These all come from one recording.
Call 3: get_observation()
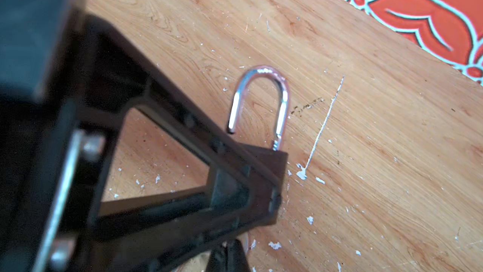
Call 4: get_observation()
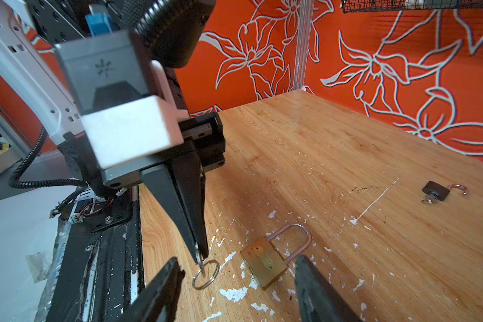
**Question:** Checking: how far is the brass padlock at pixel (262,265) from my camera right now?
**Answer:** 26.5 cm

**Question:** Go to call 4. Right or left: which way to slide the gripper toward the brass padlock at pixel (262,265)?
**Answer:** right

